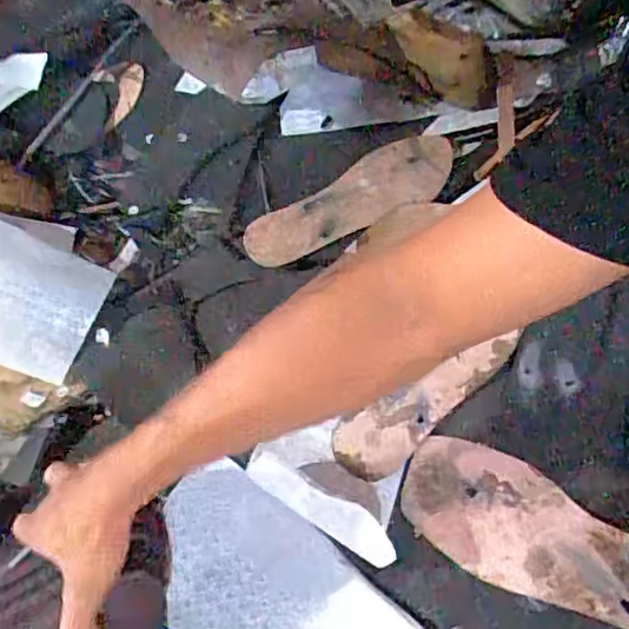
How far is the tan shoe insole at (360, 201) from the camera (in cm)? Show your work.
Opposite edges: (242, 244), (452, 151)
Real size ~ 23.7 cm
Size in the image = sqrt((452 - 242)**2 + (244 - 151)**2) = 230 px
Focal length ~ 660 px
Distance = focal length * real size / size in the image = 660 * 23.7 / 230 = 68.0 cm
